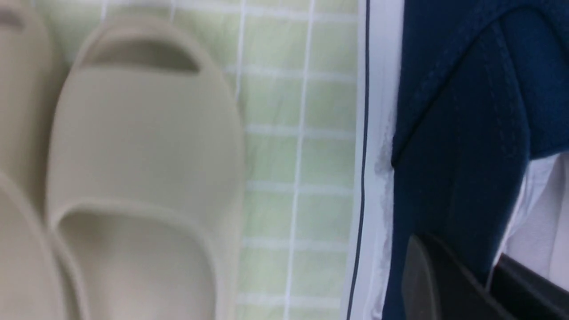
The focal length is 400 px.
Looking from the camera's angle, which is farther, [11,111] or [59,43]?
[59,43]

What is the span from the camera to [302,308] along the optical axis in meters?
0.292

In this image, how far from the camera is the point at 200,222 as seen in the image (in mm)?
227

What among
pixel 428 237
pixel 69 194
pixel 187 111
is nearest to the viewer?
pixel 428 237

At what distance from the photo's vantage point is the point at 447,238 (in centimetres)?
10.8

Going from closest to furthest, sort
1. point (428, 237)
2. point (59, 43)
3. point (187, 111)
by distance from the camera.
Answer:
point (428, 237) < point (187, 111) < point (59, 43)

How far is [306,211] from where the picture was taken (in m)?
0.290

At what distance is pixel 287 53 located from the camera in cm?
28.6

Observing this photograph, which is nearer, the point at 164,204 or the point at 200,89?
the point at 164,204

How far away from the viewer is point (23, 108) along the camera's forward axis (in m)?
0.232

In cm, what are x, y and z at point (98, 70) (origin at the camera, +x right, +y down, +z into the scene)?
(-11.1, -5.6, 23.8)

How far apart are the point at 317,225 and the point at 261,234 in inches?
1.62

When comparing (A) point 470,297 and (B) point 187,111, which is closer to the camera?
(A) point 470,297

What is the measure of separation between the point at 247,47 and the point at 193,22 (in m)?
0.041

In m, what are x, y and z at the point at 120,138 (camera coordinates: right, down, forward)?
(-0.090, -0.014, 0.218)

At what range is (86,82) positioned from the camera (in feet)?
0.773

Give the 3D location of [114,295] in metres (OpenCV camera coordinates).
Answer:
(-0.113, 0.086, 0.266)

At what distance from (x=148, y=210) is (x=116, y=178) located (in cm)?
2.4

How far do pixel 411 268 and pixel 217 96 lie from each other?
0.182 meters

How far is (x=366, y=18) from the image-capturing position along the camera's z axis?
28.8cm

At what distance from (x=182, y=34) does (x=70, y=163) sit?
4.48 inches

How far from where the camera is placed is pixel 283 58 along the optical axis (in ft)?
0.940

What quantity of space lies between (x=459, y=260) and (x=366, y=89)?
0.204 metres
